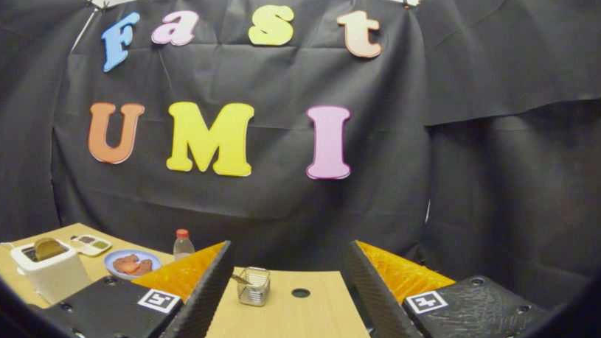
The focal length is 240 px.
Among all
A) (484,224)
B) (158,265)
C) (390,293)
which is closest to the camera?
(390,293)

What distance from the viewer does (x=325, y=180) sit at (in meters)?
0.90

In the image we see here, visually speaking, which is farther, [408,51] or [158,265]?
[408,51]

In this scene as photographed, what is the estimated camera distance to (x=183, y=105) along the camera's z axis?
34.16 inches

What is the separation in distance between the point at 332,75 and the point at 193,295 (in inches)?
37.03

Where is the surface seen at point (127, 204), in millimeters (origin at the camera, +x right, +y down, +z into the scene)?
(-779, 219, 863)

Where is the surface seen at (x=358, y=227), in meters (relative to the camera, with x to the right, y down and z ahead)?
(0.235, 0.281, 0.926)

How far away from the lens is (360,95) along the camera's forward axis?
2.798 feet

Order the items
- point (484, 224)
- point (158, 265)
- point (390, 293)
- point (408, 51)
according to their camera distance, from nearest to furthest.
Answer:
point (390, 293), point (484, 224), point (158, 265), point (408, 51)

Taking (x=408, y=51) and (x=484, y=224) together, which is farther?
(x=408, y=51)

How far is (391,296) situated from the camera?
83 mm

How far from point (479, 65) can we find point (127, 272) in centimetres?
134.2

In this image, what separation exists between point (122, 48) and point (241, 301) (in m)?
1.39

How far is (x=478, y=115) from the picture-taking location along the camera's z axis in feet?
1.81

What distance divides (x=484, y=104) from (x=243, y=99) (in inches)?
33.89

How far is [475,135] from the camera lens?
0.59 meters

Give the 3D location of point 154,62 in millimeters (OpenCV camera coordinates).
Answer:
(-686, -539, 841)

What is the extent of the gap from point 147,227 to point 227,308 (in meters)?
0.60

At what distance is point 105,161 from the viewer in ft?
2.76

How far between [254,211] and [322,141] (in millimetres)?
408

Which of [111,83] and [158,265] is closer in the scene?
[158,265]

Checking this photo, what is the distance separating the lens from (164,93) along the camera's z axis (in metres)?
0.86

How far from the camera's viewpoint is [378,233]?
2.979 ft
